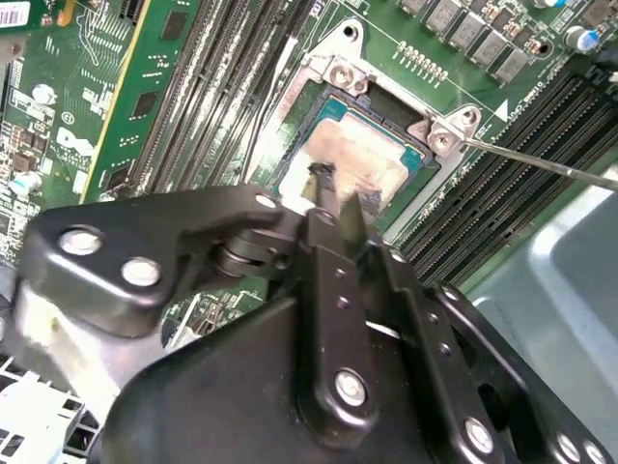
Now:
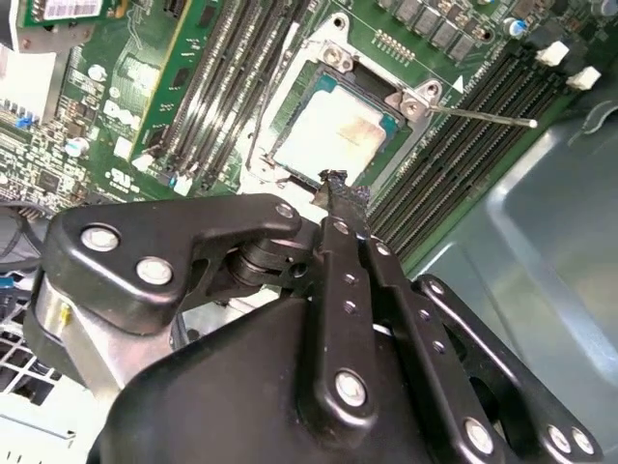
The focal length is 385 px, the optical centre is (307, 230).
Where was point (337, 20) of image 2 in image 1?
[348, 29]
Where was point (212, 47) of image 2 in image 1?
[187, 63]
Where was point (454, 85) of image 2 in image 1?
[496, 112]
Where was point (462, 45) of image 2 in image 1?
[511, 63]
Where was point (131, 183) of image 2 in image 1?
hidden
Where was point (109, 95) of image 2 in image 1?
[62, 121]
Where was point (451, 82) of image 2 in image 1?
[493, 108]
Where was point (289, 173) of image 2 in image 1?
hidden
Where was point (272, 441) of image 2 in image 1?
on the gripper
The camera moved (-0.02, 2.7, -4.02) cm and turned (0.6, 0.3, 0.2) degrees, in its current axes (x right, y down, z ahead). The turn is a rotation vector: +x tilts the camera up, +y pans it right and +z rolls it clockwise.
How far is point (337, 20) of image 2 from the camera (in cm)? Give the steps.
Match in image 1: (348, 29)
Lens distortion: small
Corrected for the turn = (348, 29) rotated by (-0.6, -0.3, -0.2) degrees = (345, 34)
Shift in y = 34 - 20 = 14 px
Pixels from centre = 34 - 230 = -196 px
Depth = (focal length * move down - pixels from centre * move ahead) / shift = (385 * 2.7 - (-196) * (-4.02)) / 14 = (1039.5 - 787.92) / 14 = 251.58 / 14 = 18.0 cm
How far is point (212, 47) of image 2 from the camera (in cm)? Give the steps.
Match in image 1: (187, 63)
Lens distortion: small
Corrected for the turn = (187, 63) rotated by (-0.6, -0.3, -0.2) degrees = (185, 68)
Shift in x = 185 - 212 = -27 px
Pixels from centre = 185 - 307 = -122 px
Depth = (focal length * move right - pixels from centre * move ahead) / shift = (385 * (-0.02) - (-122) * (-4.02)) / (-27) = (-7.7 - 490.44) / (-27) = -498.14 / (-27) = 18.4 cm
